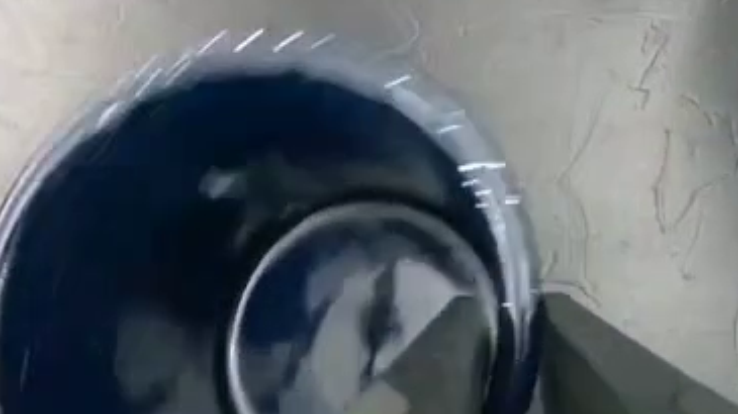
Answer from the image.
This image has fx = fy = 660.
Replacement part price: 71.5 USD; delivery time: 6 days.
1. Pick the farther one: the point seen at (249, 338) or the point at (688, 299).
the point at (688, 299)
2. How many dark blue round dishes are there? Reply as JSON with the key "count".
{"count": 1}
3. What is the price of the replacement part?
The replacement part costs 71.5 USD.
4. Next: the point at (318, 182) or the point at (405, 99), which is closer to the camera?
the point at (405, 99)
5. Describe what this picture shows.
A blurry close-up shows a shiny dark blue round dish on a pale, scuffed surface, with grey gripper fingers at the lower right.
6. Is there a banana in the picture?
No, there is no banana in the picture.
